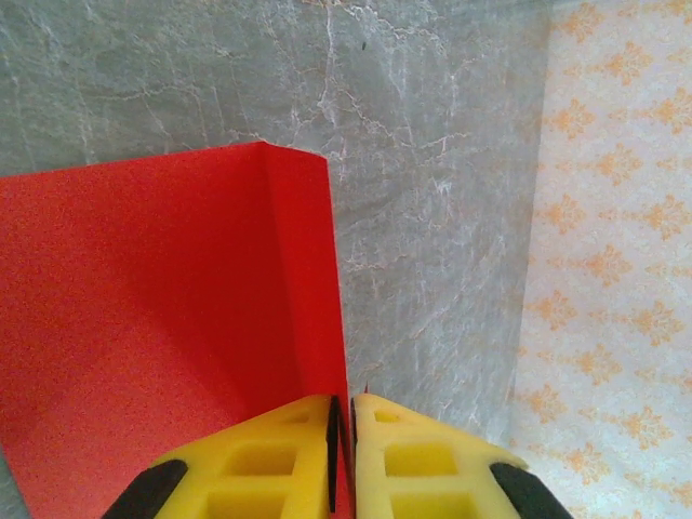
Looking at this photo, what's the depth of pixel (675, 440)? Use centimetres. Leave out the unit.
54.1

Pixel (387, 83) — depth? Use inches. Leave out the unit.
8.5

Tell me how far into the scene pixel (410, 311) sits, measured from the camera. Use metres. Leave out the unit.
0.264

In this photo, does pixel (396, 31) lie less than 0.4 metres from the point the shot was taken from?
Yes

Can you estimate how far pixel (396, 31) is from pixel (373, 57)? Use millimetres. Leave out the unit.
30

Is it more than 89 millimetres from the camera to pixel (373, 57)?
Yes

